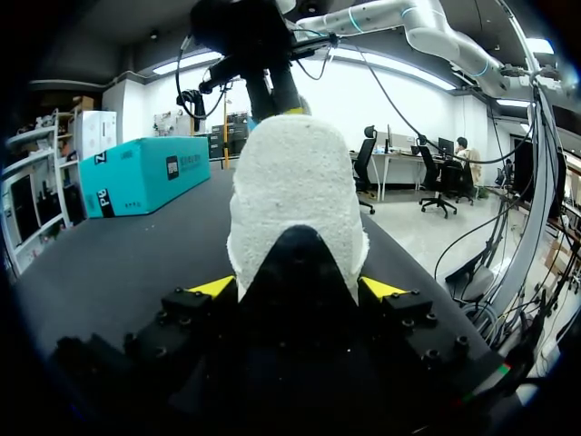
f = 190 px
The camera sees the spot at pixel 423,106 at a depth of 2.70 m.
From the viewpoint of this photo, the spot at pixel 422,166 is 3.09 m away.
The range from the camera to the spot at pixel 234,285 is 0.10 m.
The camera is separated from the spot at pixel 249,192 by 0.09 m.
